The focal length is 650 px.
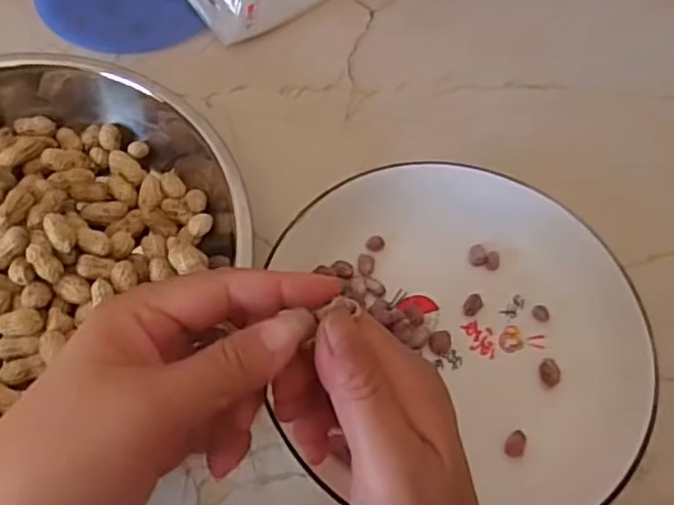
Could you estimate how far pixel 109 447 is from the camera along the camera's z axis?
0.659 feet

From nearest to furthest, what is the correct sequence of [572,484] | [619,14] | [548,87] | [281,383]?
[281,383]
[572,484]
[548,87]
[619,14]

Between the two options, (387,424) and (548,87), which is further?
(548,87)

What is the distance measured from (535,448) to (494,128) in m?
0.214

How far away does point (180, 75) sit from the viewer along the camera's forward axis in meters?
0.456

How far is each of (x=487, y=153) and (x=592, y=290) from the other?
0.120 m

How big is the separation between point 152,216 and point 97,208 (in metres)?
0.035

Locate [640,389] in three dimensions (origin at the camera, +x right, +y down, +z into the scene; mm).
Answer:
(151, 67, 337)

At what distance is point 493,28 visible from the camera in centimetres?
50.5

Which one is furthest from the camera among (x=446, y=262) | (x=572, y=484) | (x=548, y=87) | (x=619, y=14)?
(x=619, y=14)

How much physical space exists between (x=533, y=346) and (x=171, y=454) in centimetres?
22.6

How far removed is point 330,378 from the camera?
230mm

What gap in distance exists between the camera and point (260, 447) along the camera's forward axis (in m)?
0.346

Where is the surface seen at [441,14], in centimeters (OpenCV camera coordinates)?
(8.3, -19.1, 51.1)

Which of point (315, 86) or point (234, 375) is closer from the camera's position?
point (234, 375)

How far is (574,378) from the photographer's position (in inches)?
14.00

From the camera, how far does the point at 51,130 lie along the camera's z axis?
0.417 metres

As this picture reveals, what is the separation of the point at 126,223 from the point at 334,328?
20.2 centimetres

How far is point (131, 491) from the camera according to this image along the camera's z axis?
8.26 inches

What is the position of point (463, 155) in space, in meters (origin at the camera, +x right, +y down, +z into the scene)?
(0.084, -0.066, 0.435)

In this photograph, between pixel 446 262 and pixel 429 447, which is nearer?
pixel 429 447

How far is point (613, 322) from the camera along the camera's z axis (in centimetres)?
35.8

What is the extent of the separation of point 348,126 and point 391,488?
0.929 ft
